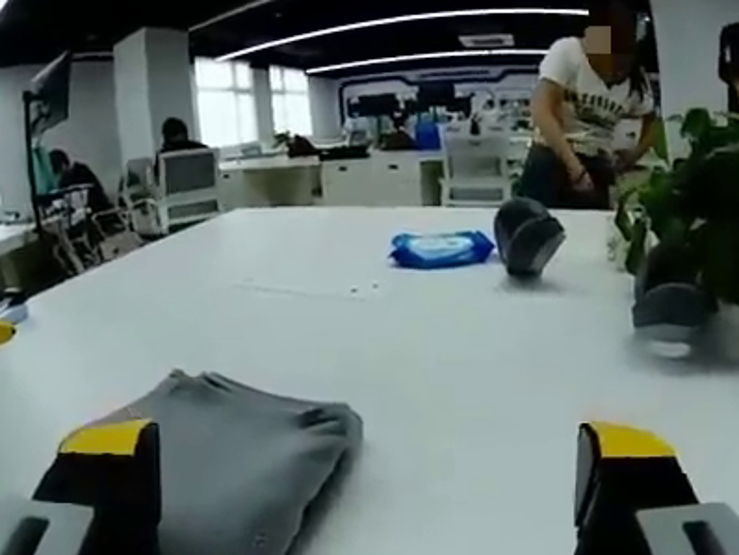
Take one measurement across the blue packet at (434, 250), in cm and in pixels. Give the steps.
Real size ~ 17.9 cm
Edges: (390, 253), (492, 247)
Apparent size = sqrt((492 - 390)**2 + (253 - 247)**2) = 102 px
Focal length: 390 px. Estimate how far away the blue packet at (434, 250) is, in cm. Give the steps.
Distance from the camera = focal length * real size / apparent size = 390 * 17.9 / 102 = 68.4 cm
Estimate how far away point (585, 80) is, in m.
1.026
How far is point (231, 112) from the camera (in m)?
5.787
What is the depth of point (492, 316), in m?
0.474
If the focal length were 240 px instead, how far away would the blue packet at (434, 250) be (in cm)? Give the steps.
Distance from the camera = focal length * real size / apparent size = 240 * 17.9 / 102 = 42.1 cm
